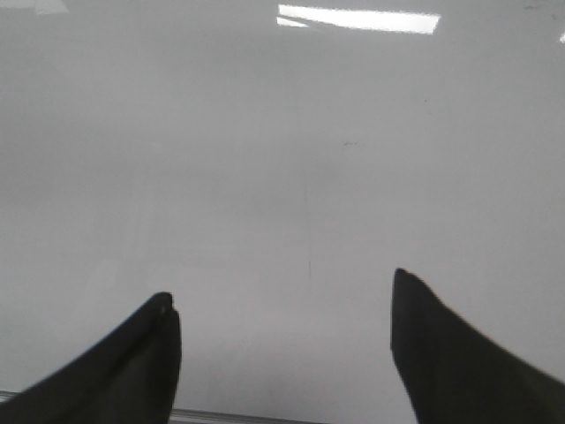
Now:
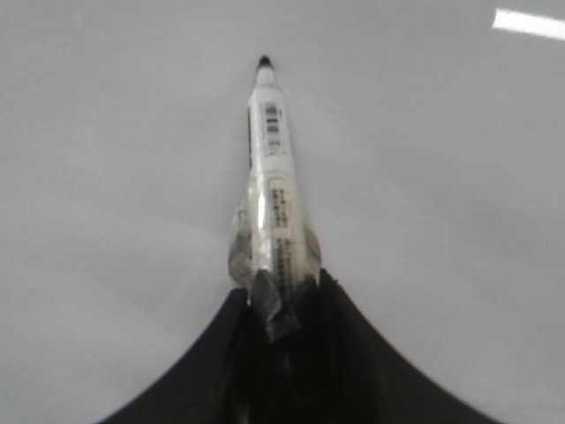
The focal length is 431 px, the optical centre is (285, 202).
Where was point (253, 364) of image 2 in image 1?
on the gripper
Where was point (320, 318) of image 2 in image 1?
on the gripper
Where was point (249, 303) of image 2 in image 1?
on the gripper
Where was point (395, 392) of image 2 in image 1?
on the gripper
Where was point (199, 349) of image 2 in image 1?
on the gripper
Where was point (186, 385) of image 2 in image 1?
on the gripper
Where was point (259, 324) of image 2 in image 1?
on the gripper
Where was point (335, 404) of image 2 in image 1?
on the gripper
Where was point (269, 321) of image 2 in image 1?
moved
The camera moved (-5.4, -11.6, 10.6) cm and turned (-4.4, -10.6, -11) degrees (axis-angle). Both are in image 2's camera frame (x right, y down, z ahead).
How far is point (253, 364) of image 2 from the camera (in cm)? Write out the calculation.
Match in image 1: it moves with the camera, so can't triangulate
Depth ≈ 9.1 cm
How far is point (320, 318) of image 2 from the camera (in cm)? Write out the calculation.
Match in image 1: it moves with the camera, so can't triangulate
Depth ≈ 10.1 cm
